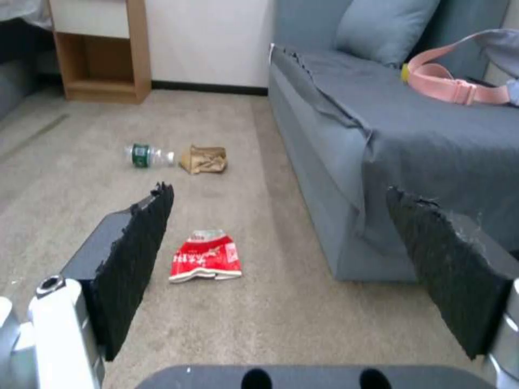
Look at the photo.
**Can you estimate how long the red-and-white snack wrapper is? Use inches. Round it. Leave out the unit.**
6

